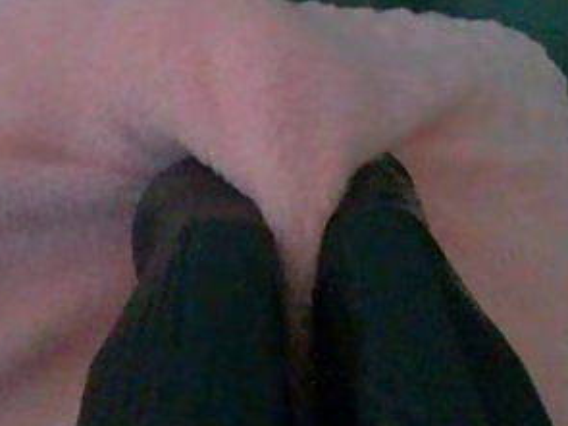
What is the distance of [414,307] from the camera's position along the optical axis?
67mm

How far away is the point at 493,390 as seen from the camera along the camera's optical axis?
0.065m

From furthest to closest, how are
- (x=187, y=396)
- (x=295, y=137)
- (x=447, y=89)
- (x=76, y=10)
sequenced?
(x=447, y=89)
(x=76, y=10)
(x=295, y=137)
(x=187, y=396)

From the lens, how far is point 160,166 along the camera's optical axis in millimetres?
92

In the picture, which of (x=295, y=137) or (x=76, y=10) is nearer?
(x=295, y=137)

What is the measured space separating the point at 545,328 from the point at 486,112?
4.9 cm

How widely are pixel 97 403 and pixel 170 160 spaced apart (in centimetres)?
3.4

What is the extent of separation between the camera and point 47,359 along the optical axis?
9.1 cm

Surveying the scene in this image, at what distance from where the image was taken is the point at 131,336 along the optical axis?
0.217 feet

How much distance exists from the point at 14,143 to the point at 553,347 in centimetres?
7.6

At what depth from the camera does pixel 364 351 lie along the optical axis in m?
0.065

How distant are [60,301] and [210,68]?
0.034 m

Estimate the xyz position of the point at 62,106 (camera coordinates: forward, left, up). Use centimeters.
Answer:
(10.1, 3.0, 1.4)

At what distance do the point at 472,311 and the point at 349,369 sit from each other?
0.041ft

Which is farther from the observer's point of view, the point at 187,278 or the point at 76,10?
the point at 76,10

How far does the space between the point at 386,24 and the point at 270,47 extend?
7.1 centimetres

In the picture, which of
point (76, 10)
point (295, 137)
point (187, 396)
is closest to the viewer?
point (187, 396)

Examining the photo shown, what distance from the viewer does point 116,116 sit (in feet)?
0.313

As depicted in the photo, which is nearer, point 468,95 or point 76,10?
point 76,10

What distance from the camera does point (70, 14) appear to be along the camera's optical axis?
10.9 cm

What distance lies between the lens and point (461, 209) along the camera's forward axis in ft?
0.395

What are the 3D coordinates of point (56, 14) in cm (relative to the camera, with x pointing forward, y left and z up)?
(11.1, 3.4, 2.9)

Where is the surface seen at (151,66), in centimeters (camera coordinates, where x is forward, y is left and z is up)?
(9.3, 1.6, 1.8)
